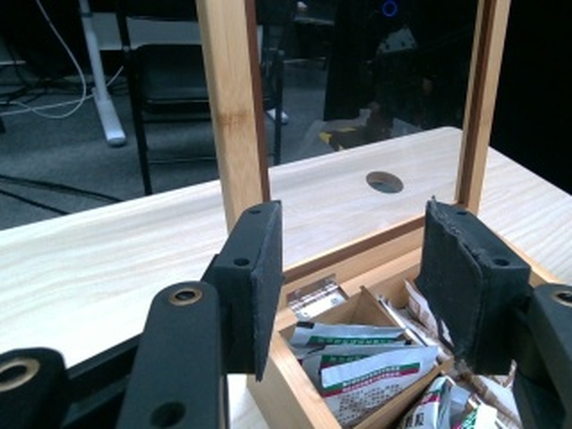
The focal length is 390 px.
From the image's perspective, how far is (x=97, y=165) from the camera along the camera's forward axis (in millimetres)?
1507

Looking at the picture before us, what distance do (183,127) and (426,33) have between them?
165.4cm

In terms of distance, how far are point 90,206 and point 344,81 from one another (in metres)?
1.30

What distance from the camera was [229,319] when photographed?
0.08 m

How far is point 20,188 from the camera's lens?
53.72 inches

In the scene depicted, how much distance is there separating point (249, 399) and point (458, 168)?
0.24 meters

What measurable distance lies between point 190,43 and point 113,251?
1.23m

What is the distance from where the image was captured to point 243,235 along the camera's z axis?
0.294ft

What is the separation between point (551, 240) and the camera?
43.6 cm

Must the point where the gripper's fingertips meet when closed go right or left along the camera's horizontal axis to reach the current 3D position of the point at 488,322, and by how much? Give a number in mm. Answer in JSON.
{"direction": "right", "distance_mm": 19}

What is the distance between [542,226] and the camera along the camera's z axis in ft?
1.50

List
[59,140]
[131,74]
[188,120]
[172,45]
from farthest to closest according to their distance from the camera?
[188,120], [59,140], [172,45], [131,74]

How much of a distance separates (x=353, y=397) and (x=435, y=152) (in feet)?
0.60

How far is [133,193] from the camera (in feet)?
4.61

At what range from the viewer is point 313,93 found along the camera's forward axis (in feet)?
0.69

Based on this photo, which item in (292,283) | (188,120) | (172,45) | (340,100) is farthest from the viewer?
(188,120)

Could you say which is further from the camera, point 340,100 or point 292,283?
point 292,283

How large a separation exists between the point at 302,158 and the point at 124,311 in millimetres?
198

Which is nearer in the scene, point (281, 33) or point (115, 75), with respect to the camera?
point (281, 33)

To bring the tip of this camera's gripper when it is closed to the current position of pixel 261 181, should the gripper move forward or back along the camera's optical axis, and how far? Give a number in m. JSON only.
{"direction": "forward", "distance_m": 0.095}

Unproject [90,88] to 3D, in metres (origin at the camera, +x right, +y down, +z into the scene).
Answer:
(-0.928, -0.602, 1.936)

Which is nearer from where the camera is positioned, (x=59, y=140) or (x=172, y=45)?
(x=172, y=45)

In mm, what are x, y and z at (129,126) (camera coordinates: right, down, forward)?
(-669, -382, 1737)

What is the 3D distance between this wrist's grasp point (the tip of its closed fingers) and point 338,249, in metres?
0.15

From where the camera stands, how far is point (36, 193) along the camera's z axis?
1353 millimetres

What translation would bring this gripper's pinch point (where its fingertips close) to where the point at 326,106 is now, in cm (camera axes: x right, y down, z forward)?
(0.3, -6.9, 10.7)

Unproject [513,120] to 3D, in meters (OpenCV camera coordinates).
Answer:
(0.643, -0.265, 1.036)
